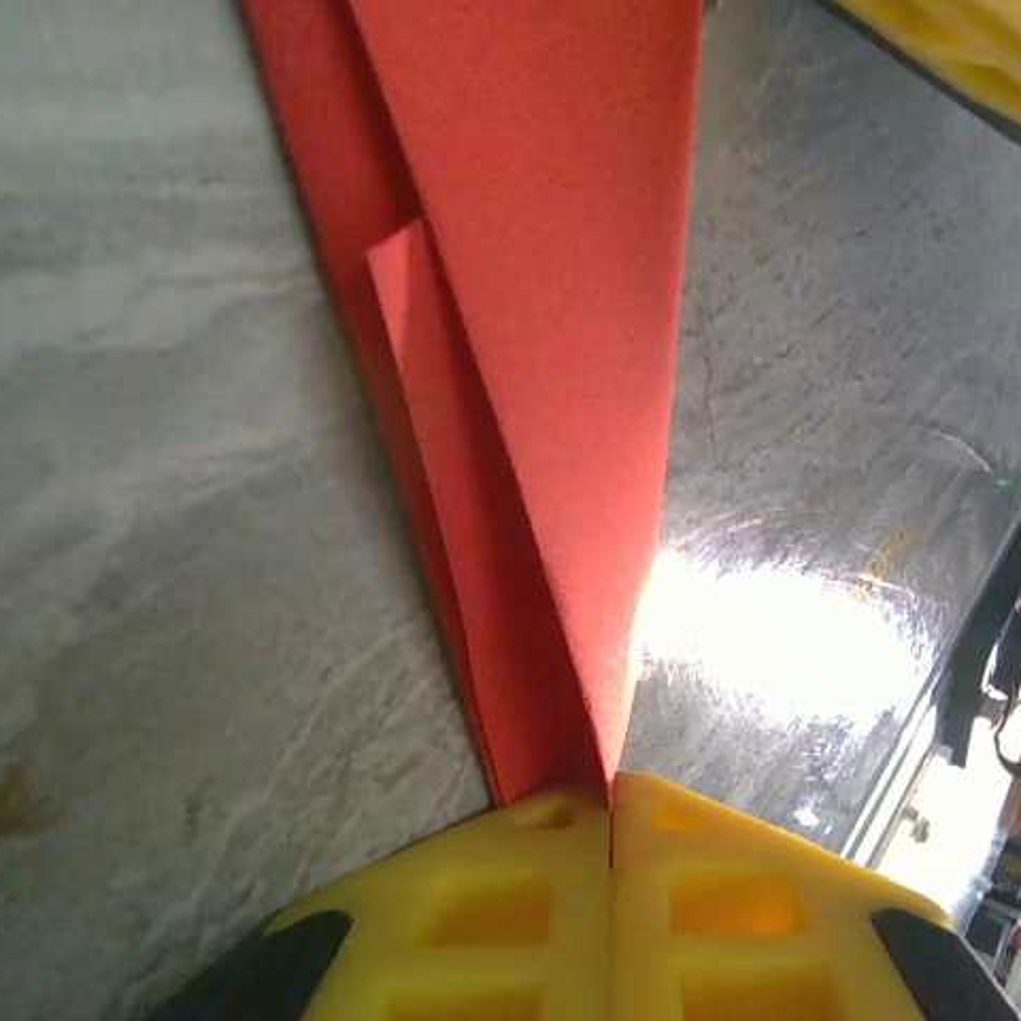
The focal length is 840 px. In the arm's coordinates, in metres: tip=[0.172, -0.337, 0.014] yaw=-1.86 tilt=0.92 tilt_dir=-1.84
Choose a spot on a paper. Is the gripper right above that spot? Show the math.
Paper: pixel (539, 322)
Where the gripper would land: (571, 806)
Error right in the picture ≈ -0.005 m
Error up in the picture ≈ 0.057 m
Picture right, in the arm's axes = (cos(yaw), sin(yaw)) = (cos(-1.86), sin(-1.86)) = (-0.285, -0.958)
Picture up, in the arm's axes = (-sin(yaw), cos(yaw)) = (0.958, -0.285)
Move = error right * picture right + error up * picture up = -0.005 * (-0.285, -0.958) + 0.057 * (0.958, -0.285) = (0.056, -0.011) m
Goal = tip + move = (0.172, -0.337) + (0.056, -0.011) = (0.228, -0.348) m
Length of the move = sqrt(0.056^2 + (-0.011)^2) = 0.057 m
Lined up (within 0.02 m)? 0.057 >= 0.02, so no
